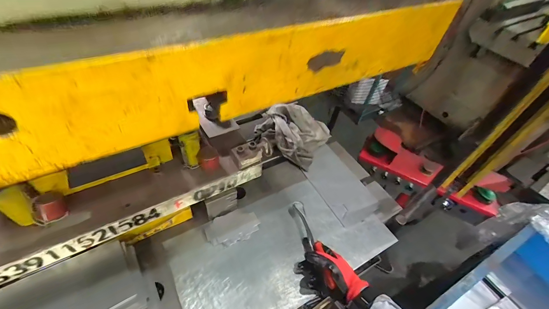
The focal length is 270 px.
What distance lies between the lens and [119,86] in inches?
8.17

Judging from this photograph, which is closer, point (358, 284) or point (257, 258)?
point (358, 284)

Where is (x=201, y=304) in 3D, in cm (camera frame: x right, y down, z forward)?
(-14.4, 29.7, 52.7)

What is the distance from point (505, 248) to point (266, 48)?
60.36 inches

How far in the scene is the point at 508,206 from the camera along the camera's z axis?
141.6cm

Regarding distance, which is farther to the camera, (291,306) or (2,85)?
(291,306)

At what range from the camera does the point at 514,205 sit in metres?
1.41

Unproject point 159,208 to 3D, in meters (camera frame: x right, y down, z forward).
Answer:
(-0.230, 0.107, 0.531)

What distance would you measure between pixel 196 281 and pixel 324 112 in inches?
61.43

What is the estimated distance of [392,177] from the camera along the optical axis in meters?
1.21

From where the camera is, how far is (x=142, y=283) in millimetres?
519

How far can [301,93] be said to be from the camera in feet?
1.07

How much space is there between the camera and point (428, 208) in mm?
1247

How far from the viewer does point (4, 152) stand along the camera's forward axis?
197 mm

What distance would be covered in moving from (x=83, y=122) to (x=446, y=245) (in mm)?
1842

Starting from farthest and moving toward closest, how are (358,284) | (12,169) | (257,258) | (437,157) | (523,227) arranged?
(437,157) → (523,227) → (257,258) → (358,284) → (12,169)

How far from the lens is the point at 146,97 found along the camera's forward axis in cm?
22.6

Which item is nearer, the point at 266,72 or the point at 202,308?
the point at 266,72

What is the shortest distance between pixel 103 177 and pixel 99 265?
0.583 feet

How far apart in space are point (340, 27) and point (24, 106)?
0.28m

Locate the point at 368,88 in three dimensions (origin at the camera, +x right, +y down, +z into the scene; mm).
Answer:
(796, -562, 2259)

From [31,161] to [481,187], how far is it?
1.33 metres

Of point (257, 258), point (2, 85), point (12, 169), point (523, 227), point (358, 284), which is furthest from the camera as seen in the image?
point (523, 227)
